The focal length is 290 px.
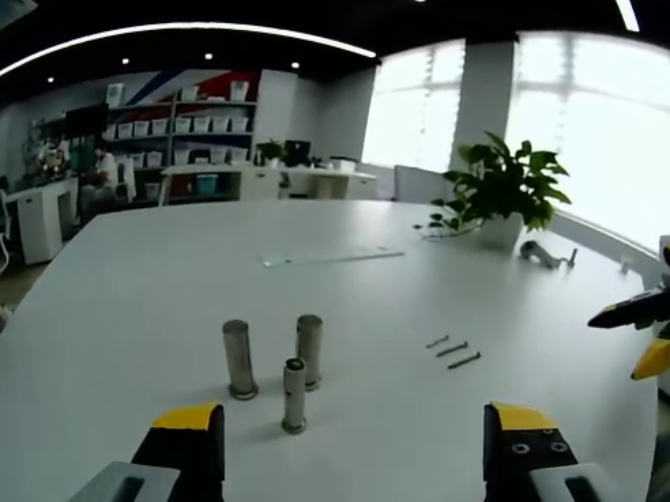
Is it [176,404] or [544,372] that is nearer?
[176,404]

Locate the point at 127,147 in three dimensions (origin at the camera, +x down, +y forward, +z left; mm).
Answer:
(-1872, 3763, 3540)

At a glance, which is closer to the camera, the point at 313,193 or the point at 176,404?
the point at 176,404

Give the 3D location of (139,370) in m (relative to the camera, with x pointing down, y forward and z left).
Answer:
(0.102, 0.201, 0.180)

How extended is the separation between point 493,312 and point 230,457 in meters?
0.40

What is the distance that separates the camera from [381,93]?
386.5 centimetres

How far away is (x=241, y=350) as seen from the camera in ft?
0.62

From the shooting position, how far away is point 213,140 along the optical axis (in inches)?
176.12

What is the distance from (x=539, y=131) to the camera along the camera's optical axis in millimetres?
1919

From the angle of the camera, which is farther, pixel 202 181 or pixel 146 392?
pixel 202 181

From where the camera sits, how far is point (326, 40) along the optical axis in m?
3.31

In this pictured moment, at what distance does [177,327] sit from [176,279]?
12.5cm

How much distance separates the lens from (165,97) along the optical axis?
157.24 inches

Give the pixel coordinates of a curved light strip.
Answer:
(168,27)

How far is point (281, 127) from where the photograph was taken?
16.615 ft

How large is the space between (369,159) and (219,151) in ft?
8.44

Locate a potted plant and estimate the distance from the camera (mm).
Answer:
(500, 195), 732 mm

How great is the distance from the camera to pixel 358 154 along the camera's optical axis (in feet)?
14.46

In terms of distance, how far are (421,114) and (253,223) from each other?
3.29 m
